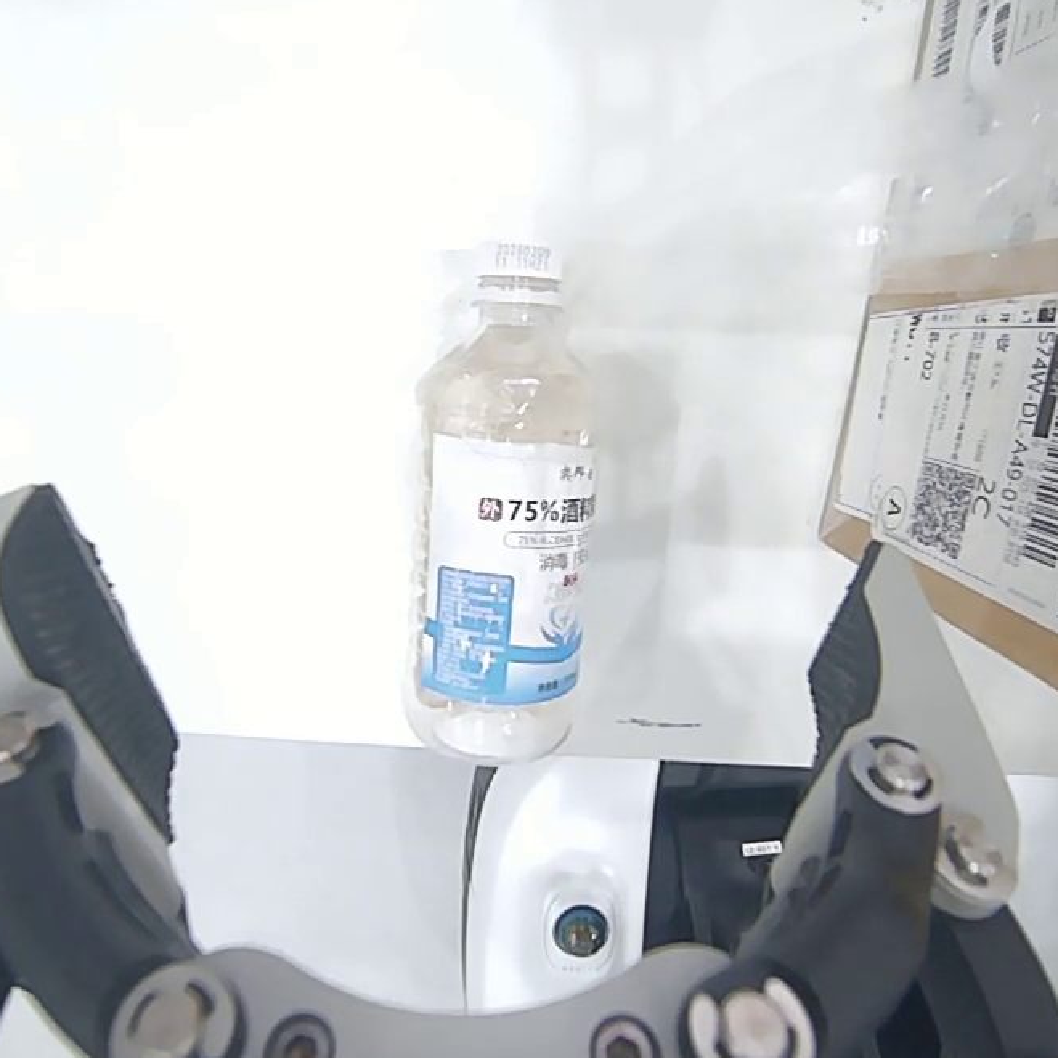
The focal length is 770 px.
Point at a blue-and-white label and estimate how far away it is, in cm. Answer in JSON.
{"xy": [508, 525], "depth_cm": 24.7}
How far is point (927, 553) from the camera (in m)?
0.230
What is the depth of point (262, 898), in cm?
104.7
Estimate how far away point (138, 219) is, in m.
0.286
